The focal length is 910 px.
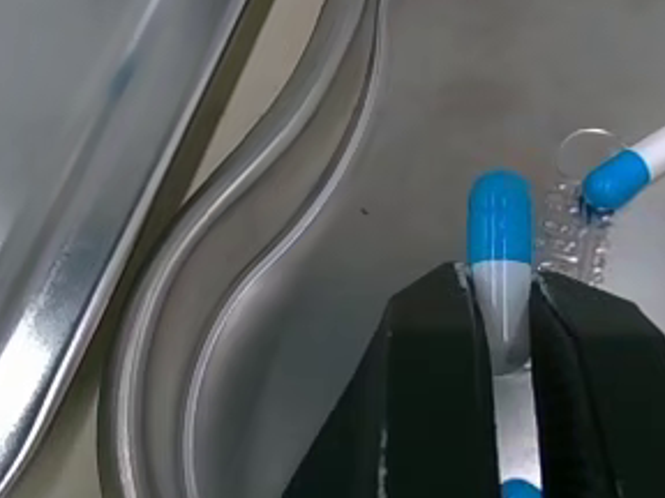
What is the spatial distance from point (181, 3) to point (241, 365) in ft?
0.197

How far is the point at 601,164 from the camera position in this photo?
6.18 inches

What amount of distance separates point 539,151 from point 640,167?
0.019 m

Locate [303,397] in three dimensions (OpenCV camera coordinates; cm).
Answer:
(-0.4, 2.3, 14.1)

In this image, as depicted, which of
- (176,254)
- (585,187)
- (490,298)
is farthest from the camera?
(585,187)

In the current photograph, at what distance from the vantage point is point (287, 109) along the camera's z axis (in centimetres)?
14.4

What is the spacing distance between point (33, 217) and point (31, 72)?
0.101ft

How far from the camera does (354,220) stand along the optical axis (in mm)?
154

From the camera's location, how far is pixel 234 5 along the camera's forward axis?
148 millimetres

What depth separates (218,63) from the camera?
0.145 m

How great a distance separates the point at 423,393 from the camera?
71 mm

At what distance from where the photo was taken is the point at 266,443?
5.45 inches

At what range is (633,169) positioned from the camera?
0.505ft

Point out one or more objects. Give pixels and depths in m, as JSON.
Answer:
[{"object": "blue-white capsule", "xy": [499, 222], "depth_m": 0.117}]

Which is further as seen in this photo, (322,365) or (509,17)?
(509,17)

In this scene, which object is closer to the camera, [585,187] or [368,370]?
[368,370]

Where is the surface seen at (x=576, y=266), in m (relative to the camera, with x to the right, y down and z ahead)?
(0.042, 0.003, 0.153)

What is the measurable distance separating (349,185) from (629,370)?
0.088 metres
